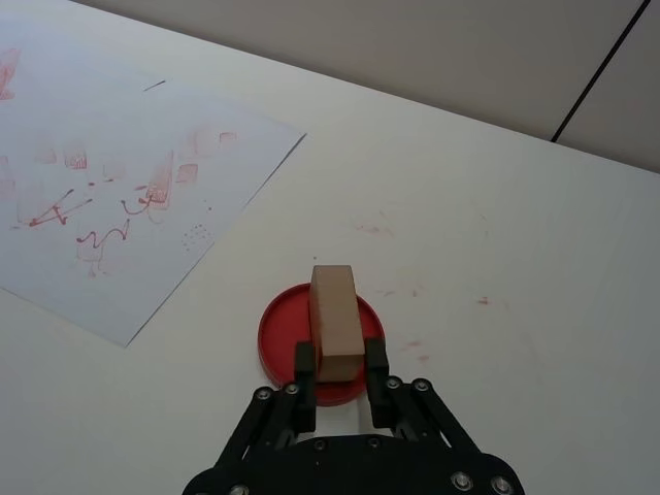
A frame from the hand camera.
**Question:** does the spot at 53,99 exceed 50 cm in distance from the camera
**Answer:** No

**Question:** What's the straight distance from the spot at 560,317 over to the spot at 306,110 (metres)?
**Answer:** Just about 0.24 m.

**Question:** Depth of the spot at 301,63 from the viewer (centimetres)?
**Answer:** Close to 41 cm.

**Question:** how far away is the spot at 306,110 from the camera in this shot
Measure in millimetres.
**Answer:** Estimated at 324 mm.

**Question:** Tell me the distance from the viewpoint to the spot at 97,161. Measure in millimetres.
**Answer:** Roughly 267 mm from the viewpoint.

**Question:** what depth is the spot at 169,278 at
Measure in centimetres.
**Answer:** I'd estimate 23 cm.

